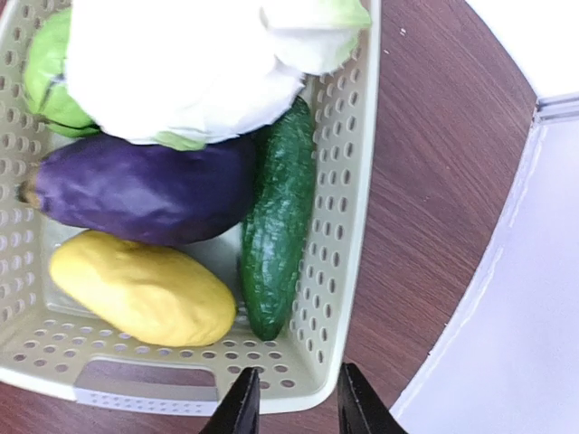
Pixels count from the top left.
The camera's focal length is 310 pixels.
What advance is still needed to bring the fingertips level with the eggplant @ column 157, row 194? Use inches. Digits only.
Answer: 2.4
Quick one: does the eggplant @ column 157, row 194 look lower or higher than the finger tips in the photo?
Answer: higher
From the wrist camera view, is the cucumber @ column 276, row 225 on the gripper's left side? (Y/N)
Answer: Y
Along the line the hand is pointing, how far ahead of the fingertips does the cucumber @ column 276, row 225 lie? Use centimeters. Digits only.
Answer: 9.9
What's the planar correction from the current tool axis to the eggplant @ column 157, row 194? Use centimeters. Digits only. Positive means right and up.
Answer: [-6.4, 4.3]
